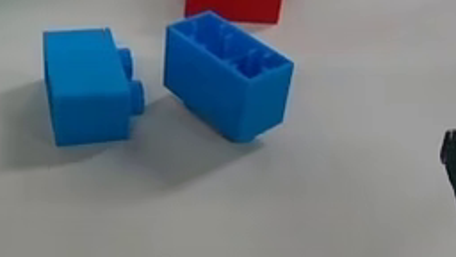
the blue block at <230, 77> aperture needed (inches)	1
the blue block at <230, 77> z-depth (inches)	7
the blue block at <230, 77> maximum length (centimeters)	4
